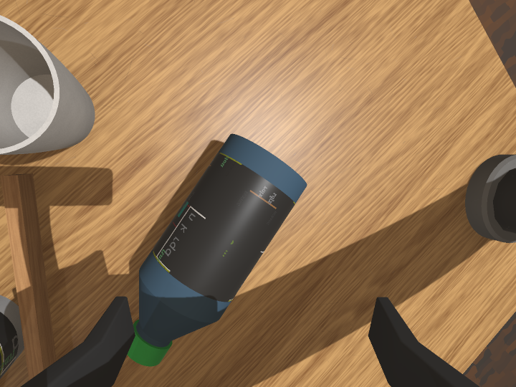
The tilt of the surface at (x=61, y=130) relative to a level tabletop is 88 degrees.
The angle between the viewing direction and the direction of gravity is 16 degrees.
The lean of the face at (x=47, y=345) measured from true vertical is 0 degrees.
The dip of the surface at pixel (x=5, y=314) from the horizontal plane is 89 degrees.
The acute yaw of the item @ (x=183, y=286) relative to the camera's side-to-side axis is 55 degrees.
